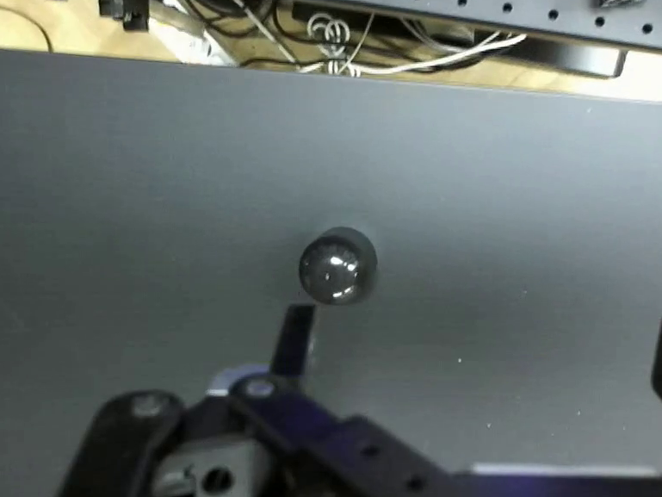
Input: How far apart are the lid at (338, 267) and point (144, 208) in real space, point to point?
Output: 17.9 cm
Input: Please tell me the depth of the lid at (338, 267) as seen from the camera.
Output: 44.8 cm
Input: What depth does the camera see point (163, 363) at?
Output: 55.1 cm
